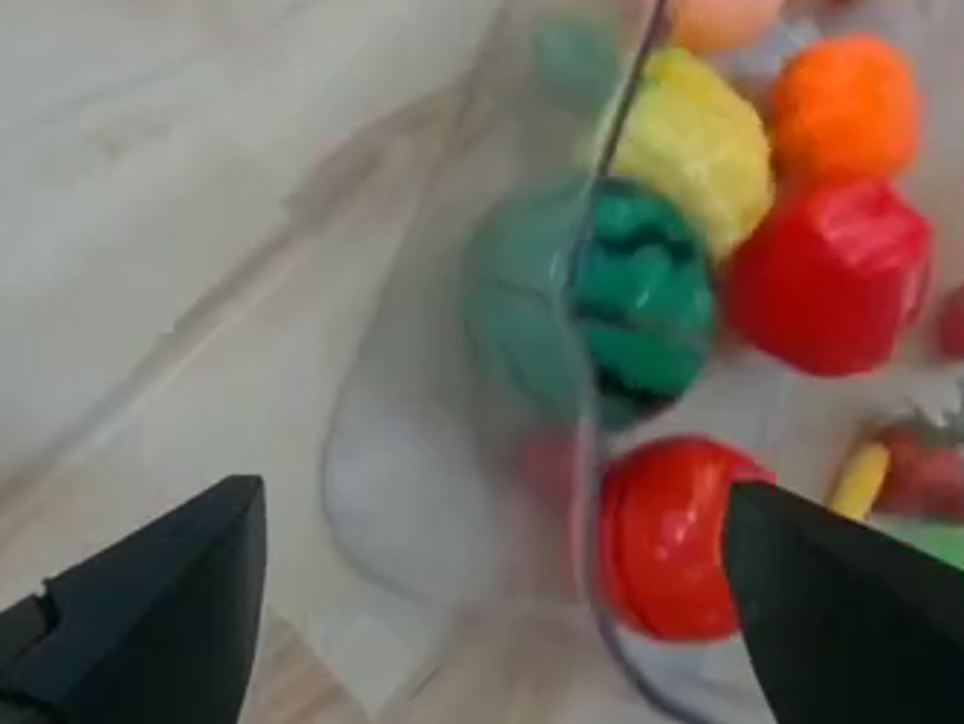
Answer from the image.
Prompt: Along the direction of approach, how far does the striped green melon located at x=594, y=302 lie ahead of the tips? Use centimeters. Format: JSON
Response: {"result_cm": 10}

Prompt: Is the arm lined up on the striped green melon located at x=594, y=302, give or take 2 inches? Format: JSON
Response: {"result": true}

